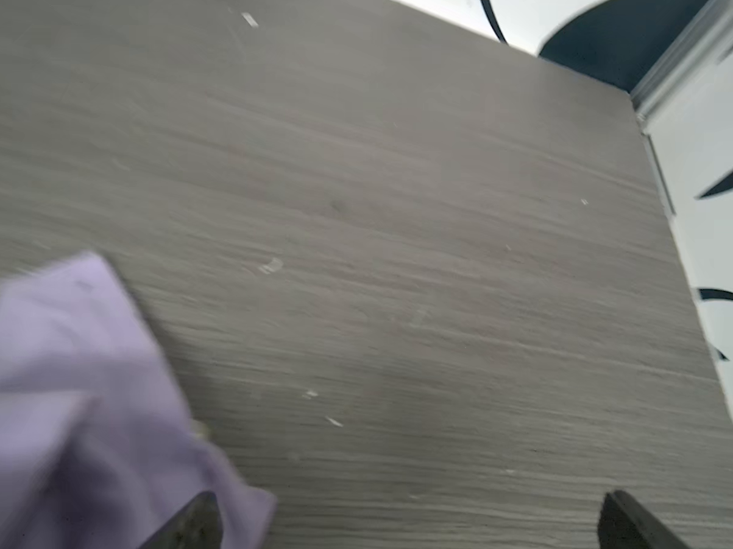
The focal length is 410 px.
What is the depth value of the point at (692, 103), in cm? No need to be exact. 42 centimetres.
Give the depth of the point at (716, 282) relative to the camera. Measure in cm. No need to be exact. 36 centimetres.
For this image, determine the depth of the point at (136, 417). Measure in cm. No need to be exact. 19 centimetres.
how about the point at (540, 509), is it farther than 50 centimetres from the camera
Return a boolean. False
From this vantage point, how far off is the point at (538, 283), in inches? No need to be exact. 11 inches.
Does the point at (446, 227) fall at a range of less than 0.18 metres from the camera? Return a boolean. False
